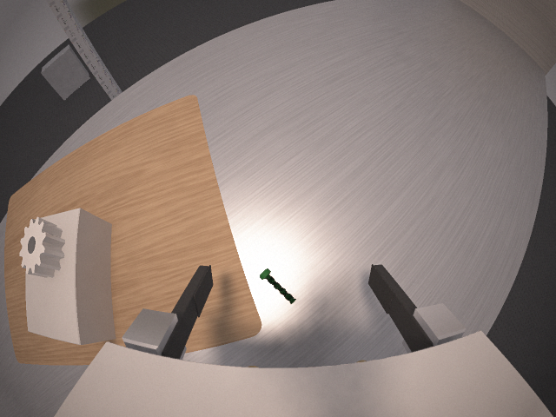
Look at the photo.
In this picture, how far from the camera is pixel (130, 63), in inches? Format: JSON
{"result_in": 55.0}
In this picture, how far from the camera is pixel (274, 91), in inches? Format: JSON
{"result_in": 9.5}
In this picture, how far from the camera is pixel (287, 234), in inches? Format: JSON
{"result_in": 7.4}
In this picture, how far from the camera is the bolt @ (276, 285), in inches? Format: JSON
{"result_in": 6.6}
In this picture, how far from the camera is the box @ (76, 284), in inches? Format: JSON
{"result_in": 5.0}
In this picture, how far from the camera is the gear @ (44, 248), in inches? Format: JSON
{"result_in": 4.4}
